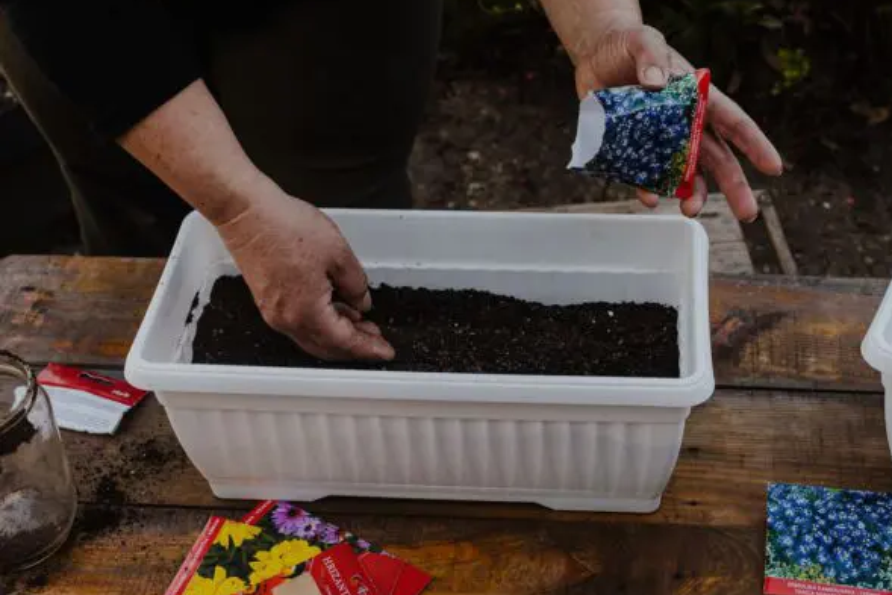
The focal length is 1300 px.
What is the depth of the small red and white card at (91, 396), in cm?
143.6
